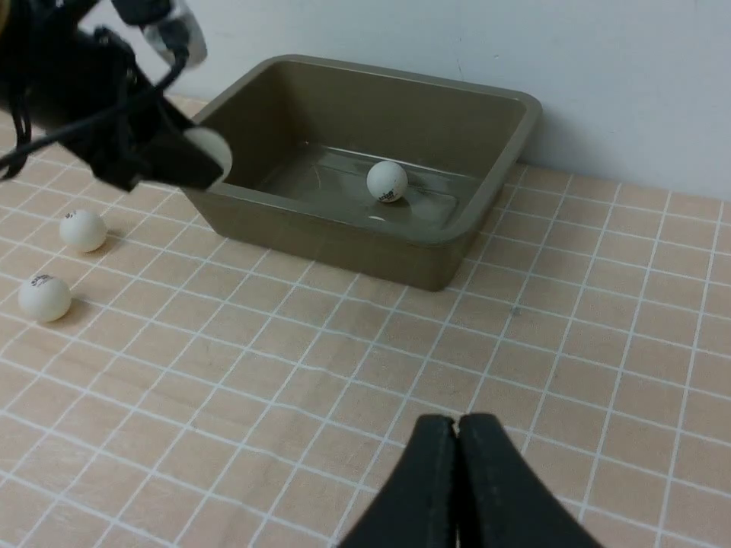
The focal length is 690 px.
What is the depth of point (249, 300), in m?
0.602
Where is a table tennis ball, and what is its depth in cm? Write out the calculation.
Position in the image: (386, 180)
Edge pixels: (386, 160), (386, 202)
Size in the image = 202 - 160 = 42 px
Real size ≈ 3.9 cm
Distance from the camera = focal length · real size / size in the image = 690 · 3.9 / 42 = 64.1 cm
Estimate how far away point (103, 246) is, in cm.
66.4
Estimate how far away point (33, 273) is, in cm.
64.3
